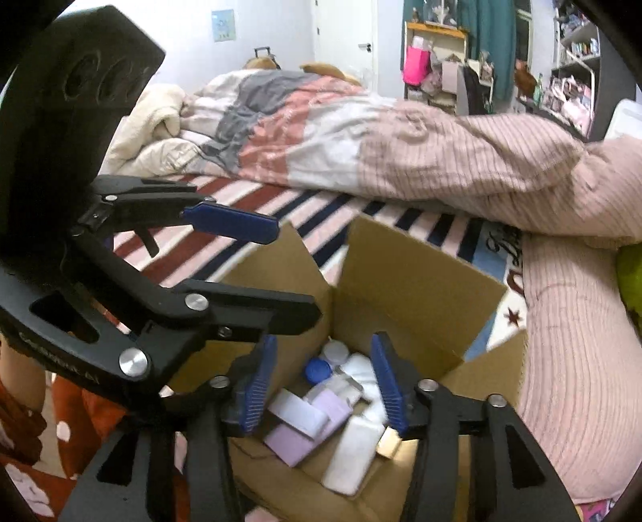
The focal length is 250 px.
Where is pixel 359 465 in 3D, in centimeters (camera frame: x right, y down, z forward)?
(3.6, 17.2, 17.2)

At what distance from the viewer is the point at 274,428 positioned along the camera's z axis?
200mm

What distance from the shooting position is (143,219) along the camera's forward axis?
0.353 feet

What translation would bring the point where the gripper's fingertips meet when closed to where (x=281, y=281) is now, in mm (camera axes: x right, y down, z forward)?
(-29, -31, 51)

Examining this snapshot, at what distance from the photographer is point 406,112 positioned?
47.9 cm

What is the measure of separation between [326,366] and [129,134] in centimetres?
87.7

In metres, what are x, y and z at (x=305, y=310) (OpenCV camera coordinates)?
(-0.006, 0.015, 0.101)

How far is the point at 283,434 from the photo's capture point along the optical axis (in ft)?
0.638

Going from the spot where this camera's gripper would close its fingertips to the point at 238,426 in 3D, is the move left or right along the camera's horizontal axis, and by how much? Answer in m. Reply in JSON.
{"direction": "left", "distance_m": 0.027}

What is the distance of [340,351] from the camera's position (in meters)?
0.270

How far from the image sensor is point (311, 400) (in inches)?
8.68

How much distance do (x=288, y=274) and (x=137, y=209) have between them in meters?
0.116

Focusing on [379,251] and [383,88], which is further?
[383,88]

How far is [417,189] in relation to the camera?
1.274 feet

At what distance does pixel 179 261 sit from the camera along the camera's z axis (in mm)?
393

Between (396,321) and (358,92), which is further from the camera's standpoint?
(358,92)

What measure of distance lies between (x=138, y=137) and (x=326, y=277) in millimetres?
768

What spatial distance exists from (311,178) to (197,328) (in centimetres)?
47.4

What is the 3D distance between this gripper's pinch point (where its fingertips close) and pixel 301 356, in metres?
0.118

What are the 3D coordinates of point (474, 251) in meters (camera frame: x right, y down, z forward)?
(0.280, -0.041, 0.386)

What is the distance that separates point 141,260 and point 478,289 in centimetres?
52.8

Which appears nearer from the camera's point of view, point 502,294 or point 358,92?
point 502,294

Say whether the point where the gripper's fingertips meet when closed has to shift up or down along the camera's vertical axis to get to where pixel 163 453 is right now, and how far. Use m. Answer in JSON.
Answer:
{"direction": "down", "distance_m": 0.017}

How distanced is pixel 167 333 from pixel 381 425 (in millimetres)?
208

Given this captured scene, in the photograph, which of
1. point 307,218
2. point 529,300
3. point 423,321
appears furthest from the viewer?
point 307,218

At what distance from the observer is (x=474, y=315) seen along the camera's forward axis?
153 mm

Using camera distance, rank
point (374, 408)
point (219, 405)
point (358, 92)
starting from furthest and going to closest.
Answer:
point (358, 92) > point (374, 408) > point (219, 405)
